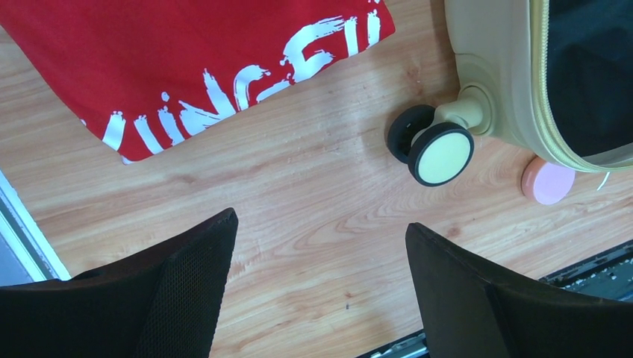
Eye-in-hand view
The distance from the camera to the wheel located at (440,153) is 248 millimetres.
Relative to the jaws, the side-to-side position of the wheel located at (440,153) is 90 millimetres to the right.
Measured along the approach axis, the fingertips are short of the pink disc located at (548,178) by 142 millimetres.
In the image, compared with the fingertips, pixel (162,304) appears lower.
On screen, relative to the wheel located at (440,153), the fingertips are lower.
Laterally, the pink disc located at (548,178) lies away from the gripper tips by 236 millimetres to the right.
